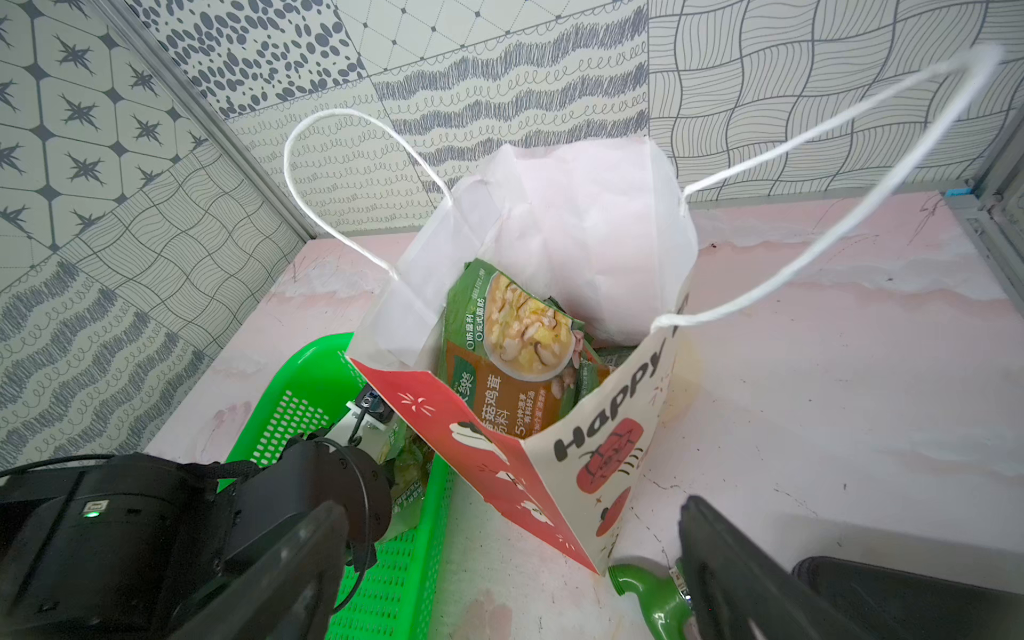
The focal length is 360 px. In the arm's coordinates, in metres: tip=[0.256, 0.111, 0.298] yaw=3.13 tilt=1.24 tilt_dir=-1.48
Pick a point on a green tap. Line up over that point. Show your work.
Green tap: pixel (663, 594)
Where the gripper would land: (606, 626)
Offset right in the image ≈ 0.048 m
Offset up in the image ≈ 0.016 m
Image right, in the arm's axes = (cos(yaw), sin(yaw)) = (cos(3.13), sin(3.13)) = (-1.000, 0.012)
Image up, in the arm's axes = (-sin(yaw), cos(yaw)) = (-0.012, -1.000)
Move = offset right * image right + offset up * image up = 0.048 * (-1.000, 0.012) + 0.016 * (-0.012, -1.000) = (-0.048, -0.015) m
Target = tip + move = (0.256, 0.111) + (-0.048, -0.015) = (0.208, 0.096) m
Distance to move = sqrt((-0.048)^2 + (-0.015)^2) = 0.050 m
Lined up before moving (within 0.02 m)? 0.050 >= 0.02, so no
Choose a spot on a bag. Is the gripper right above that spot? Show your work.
Bag: pixel (574, 216)
Where the gripper would land: (606, 626)
Offset right in the image ≈ 0.033 m (as if seen from straight overhead; perspective puts the point's pixel left of the landing spot)
Offset up in the image ≈ 0.227 m
Image right, in the arm's axes = (cos(yaw), sin(yaw)) = (cos(3.13), sin(3.13)) = (-1.000, 0.012)
Image up, in the arm's axes = (-sin(yaw), cos(yaw)) = (-0.012, -1.000)
Move = offset right * image right + offset up * image up = 0.033 * (-1.000, 0.012) + 0.227 * (-0.012, -1.000) = (-0.036, -0.227) m
Target = tip + move = (0.256, 0.111) + (-0.036, -0.227) = (0.220, -0.116) m
Distance to move = sqrt((-0.036)^2 + (-0.227)^2) = 0.230 m
Lined up (within 0.02 m)? 0.230 >= 0.02, so no
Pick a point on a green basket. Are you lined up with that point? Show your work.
Green basket: pixel (318, 381)
Where the gripper would land: (606, 626)
Offset right in the image ≈ -0.323 m
Offset up in the image ≈ 0.231 m
Image right, in the arm's axes = (cos(yaw), sin(yaw)) = (cos(3.13), sin(3.13)) = (-1.000, 0.012)
Image up, in the arm's axes = (-sin(yaw), cos(yaw)) = (-0.012, -1.000)
Move = offset right * image right + offset up * image up = -0.323 * (-1.000, 0.012) + 0.231 * (-0.012, -1.000) = (0.320, -0.235) m
Target = tip + move = (0.256, 0.111) + (0.320, -0.235) = (0.576, -0.124) m
Distance to move = sqrt(0.320^2 + (-0.235)^2) = 0.397 m
Lined up (within 0.02 m)? 0.397 >= 0.02, so no
